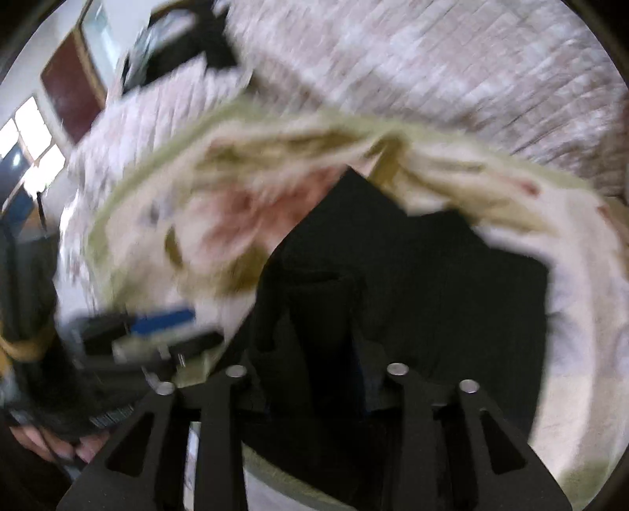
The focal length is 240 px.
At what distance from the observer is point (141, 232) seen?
0.851 ft

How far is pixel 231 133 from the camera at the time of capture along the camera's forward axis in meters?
0.40

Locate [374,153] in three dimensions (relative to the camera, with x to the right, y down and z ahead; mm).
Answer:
(82, -146, 291)

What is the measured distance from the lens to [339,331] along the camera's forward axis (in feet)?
0.33

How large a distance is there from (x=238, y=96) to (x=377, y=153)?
0.37 meters

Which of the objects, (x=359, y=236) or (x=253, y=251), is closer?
(x=359, y=236)

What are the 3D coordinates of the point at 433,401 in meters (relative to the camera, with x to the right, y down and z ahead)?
(0.039, 0.045, 0.062)

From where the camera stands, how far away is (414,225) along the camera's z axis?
0.588 feet

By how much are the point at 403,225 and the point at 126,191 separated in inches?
16.31

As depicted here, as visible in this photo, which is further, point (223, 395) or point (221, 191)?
point (221, 191)

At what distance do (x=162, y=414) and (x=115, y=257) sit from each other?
311mm

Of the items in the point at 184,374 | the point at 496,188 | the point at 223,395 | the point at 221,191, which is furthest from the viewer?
the point at 221,191

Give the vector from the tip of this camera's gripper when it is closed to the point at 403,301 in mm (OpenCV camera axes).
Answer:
(58, -12, 19)

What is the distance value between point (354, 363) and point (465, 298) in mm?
108

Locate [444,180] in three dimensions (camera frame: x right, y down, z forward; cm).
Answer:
(15.5, -9.8, 24.2)

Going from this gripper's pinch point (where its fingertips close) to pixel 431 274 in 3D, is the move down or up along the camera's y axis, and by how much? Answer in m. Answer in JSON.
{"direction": "up", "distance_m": 0.029}

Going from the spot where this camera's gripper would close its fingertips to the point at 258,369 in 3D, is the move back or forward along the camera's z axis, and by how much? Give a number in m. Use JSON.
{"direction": "back", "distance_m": 0.046}

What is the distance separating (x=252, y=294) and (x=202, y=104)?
44.2cm

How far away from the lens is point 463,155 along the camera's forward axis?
0.25 meters

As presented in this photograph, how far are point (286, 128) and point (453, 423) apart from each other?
1.289 feet

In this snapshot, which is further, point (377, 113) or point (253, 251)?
point (377, 113)

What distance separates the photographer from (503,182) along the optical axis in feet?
0.69

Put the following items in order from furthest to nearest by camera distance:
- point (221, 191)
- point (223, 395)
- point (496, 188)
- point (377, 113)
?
point (377, 113) > point (221, 191) > point (496, 188) > point (223, 395)

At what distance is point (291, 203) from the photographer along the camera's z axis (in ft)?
0.83

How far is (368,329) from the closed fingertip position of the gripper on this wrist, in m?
0.04

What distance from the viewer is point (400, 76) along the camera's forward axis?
0.989 ft

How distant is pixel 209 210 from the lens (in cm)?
28.5
